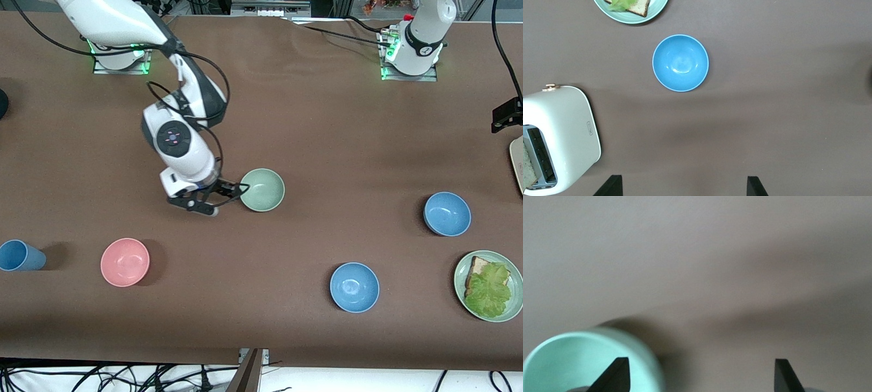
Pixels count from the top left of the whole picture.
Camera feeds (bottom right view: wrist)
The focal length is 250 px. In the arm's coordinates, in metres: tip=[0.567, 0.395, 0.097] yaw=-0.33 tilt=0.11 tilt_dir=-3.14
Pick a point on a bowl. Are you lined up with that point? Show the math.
Bowl: pixel (580, 380)
Spot straight below the gripper: (719, 317)
Offset right in the picture ~ -0.149 m
Offset up in the picture ~ -0.068 m
Picture right, in the arm's axes = (cos(yaw), sin(yaw)) = (cos(-0.33), sin(-0.33)) = (0.946, -0.324)
Picture up, in the arm's axes = (-sin(yaw), cos(yaw)) = (0.324, 0.946)
Move = offset right * picture right + offset up * picture up = -0.149 * (0.946, -0.324) + (-0.068) * (0.324, 0.946) = (-0.163, -0.016) m
New position = tip + move = (0.567, 0.395) + (-0.163, -0.016) = (0.404, 0.379) m
Distance to move = sqrt((-0.163)**2 + (-0.016)**2) = 0.164 m
Lined up (within 0.02 m)? 0.164 >= 0.02, so no
